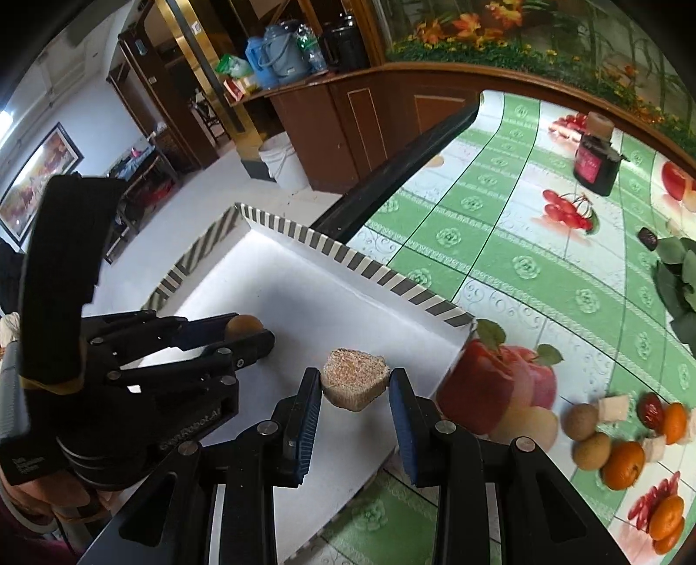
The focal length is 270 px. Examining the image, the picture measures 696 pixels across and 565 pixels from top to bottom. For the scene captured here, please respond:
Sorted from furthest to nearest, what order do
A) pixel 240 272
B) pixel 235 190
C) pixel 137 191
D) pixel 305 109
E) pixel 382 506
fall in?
1. pixel 137 191
2. pixel 235 190
3. pixel 305 109
4. pixel 240 272
5. pixel 382 506

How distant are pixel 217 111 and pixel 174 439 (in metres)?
2.26

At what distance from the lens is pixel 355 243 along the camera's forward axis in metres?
0.22

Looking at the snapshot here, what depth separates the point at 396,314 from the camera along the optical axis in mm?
173

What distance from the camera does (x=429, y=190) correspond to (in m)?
0.24

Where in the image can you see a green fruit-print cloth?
[543,278]

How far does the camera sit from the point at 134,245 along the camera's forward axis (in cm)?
229.5

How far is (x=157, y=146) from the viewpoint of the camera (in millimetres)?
2343

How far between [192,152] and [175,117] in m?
0.56

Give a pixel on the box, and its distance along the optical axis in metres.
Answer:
[391,283], 0.157 metres

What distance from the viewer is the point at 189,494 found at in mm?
47

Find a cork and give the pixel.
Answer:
(600,126)

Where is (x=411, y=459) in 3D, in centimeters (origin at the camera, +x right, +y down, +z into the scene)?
(1.8, 4.5, 6.9)

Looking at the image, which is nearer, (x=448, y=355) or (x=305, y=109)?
(x=448, y=355)

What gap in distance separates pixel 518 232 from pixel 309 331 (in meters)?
0.19

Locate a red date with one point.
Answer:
(651, 409)

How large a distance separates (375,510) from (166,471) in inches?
4.74

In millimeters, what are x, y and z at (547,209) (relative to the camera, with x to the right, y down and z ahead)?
(189, -96, 194)

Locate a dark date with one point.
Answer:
[648,238]

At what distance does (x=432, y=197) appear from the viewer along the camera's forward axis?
0.23 meters

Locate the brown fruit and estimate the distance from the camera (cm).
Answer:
(243,325), 16.9 cm

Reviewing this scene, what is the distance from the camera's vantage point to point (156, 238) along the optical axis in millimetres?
2114

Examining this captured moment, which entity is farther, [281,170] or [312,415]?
[281,170]
